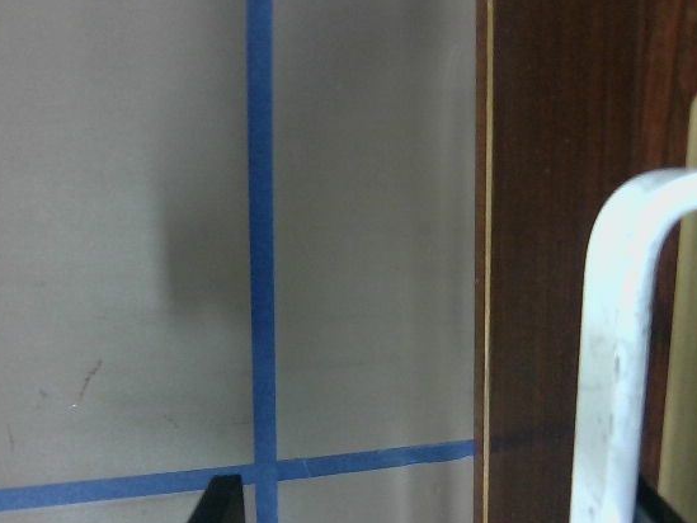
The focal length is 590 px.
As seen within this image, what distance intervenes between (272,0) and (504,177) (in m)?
0.117

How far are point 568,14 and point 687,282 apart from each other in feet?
0.331

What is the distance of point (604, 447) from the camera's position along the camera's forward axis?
0.123m

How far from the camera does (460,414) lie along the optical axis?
0.286 metres

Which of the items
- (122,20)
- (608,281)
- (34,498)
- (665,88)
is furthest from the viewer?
(34,498)

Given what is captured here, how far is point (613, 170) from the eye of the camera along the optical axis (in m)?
0.176

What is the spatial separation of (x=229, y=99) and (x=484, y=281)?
135mm

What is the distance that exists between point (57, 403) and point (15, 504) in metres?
0.047

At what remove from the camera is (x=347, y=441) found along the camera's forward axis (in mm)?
275

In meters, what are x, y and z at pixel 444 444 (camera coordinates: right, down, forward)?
(0.048, 0.091, 0.287)

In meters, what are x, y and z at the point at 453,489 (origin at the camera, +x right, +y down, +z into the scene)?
(0.053, 0.115, 0.292)

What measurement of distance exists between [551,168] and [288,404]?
0.151m

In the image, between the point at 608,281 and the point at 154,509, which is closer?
the point at 608,281

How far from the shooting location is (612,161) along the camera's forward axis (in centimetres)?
17.7

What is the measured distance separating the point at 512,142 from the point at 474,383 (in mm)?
119

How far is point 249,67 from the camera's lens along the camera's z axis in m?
0.239

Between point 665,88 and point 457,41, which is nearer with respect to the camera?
point 665,88

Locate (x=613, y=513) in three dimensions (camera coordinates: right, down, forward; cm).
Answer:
(5.7, 5.4, 12.3)

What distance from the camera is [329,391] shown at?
0.269 metres

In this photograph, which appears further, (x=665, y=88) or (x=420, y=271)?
(x=420, y=271)

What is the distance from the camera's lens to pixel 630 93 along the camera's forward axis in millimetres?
167

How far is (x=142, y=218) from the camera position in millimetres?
239

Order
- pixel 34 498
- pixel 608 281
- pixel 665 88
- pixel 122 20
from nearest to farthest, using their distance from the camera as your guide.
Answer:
pixel 608 281, pixel 665 88, pixel 122 20, pixel 34 498
